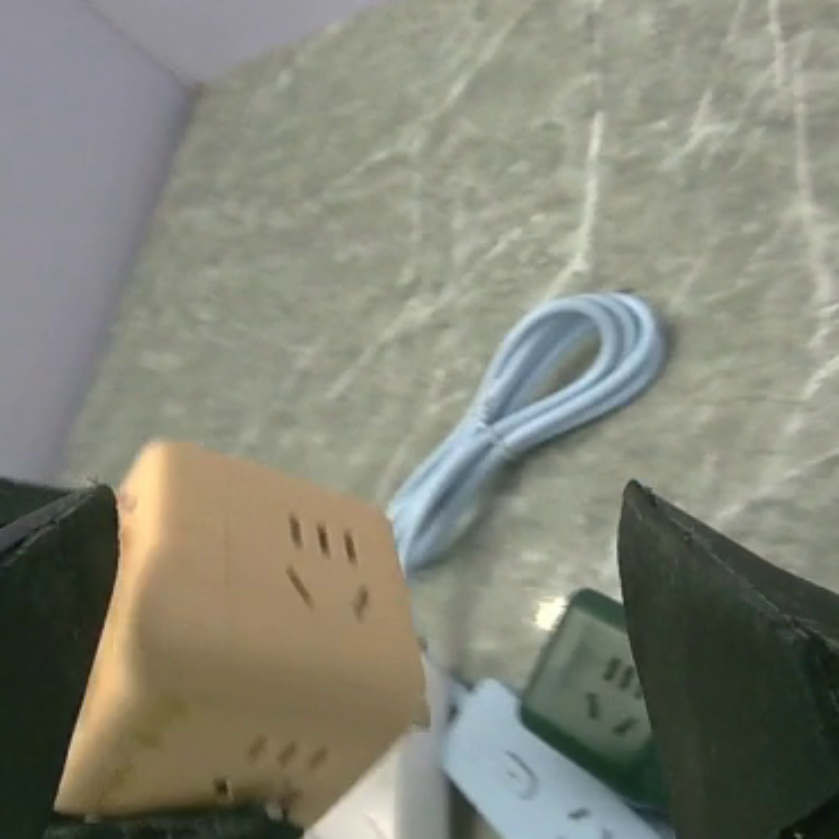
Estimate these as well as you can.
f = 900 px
Suppose a laser rangefinder on the camera measures both. Which reflection returns later, the dark green cube adapter or the tan plug?
1) the tan plug
2) the dark green cube adapter
=> 2
Camera's view: is leftward or rightward the way to push the tan plug so it ends up touching the dark green cube adapter?
1) leftward
2) rightward
=> 2
For someone facing the camera, would it be right to tell them the tan plug is on their left compared to the dark green cube adapter?
1) yes
2) no
=> 2
